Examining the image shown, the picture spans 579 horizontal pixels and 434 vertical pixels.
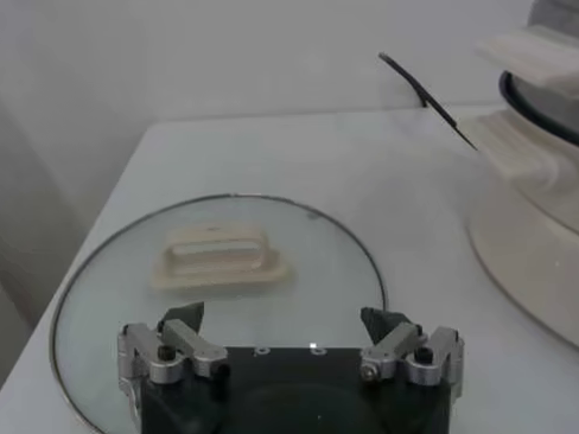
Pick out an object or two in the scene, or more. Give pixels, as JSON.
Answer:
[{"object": "round glass lid", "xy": [227, 255]}]

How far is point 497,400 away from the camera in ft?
0.887

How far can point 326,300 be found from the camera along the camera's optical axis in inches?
13.01

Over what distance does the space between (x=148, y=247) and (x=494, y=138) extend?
0.312 meters

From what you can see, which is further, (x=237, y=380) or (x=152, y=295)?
(x=152, y=295)

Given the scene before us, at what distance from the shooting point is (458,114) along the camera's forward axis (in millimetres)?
623

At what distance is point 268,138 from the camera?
56.6 centimetres

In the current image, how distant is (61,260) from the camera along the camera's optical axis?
2.530 ft

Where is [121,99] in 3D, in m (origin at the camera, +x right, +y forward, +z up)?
(-0.261, 0.588, 0.183)

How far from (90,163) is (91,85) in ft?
0.448

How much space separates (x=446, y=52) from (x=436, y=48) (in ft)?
0.064

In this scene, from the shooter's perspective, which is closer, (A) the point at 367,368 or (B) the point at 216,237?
(A) the point at 367,368

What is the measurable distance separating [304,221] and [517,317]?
20.4 centimetres

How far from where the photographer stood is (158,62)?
0.563 m

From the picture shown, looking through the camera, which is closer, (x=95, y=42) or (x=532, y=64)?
(x=532, y=64)

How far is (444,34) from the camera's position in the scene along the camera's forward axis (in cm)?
57.8

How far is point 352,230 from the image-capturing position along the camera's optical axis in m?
0.407

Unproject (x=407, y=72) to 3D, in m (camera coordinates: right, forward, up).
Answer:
(0.162, 0.550, 0.199)
